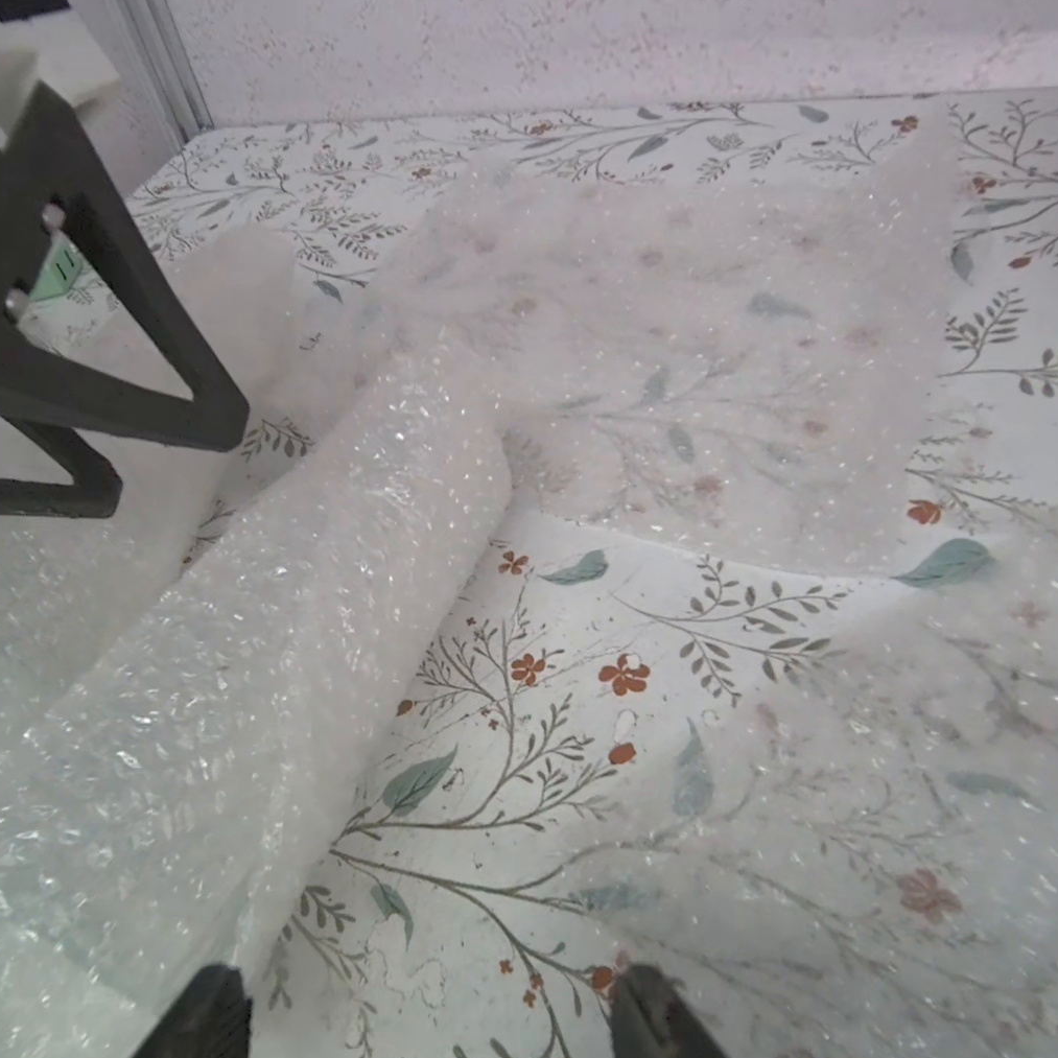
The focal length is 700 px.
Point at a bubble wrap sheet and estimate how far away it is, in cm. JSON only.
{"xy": [698, 342], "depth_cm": 35.3}
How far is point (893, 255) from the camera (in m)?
0.35
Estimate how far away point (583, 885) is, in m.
0.22
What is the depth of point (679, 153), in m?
0.46
